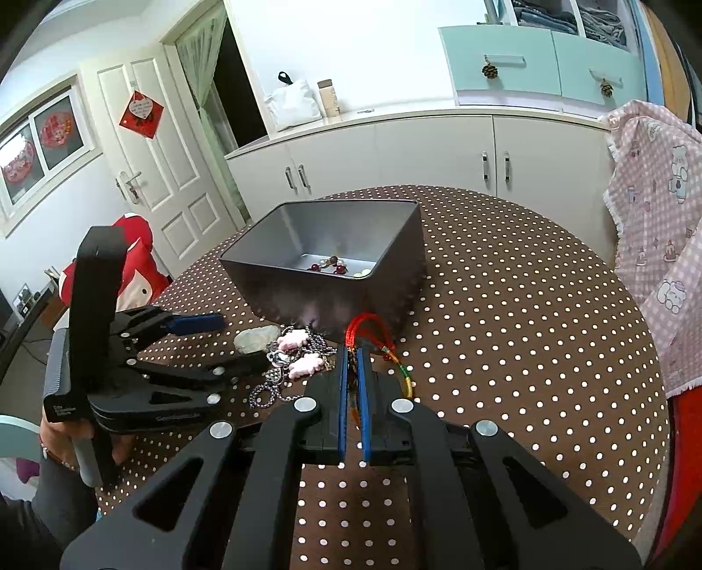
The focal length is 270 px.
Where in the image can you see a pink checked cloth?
[654,228]

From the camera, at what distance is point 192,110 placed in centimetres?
157.0

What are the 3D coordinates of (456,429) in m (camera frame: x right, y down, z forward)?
(0.032, 0.044, 0.070)

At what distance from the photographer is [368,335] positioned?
0.17 metres

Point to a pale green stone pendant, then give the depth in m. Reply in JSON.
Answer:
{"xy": [256, 340], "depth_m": 0.205}

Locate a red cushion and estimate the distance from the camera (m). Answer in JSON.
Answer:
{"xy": [136, 263], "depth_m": 0.740}

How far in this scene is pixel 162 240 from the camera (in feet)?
4.89

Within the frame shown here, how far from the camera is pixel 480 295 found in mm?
190

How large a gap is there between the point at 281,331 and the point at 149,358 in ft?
0.56

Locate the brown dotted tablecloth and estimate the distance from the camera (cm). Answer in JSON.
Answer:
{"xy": [527, 316], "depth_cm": 16.2}

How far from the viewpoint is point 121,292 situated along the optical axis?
70.0 centimetres

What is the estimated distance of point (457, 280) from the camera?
0.21 metres

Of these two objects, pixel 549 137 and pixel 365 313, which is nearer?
pixel 365 313

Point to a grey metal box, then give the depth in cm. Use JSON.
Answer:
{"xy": [281, 274], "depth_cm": 16.7}

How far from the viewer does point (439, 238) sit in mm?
258

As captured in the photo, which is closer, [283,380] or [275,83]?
[283,380]

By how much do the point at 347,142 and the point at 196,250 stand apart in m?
1.51

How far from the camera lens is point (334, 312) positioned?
167 mm

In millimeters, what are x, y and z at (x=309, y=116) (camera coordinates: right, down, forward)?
(-201, -848, 1156)

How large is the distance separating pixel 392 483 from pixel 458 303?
0.433 ft

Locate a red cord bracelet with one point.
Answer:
(367,333)

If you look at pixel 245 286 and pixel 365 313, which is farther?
pixel 245 286

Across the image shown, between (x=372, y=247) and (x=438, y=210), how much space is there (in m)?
0.12
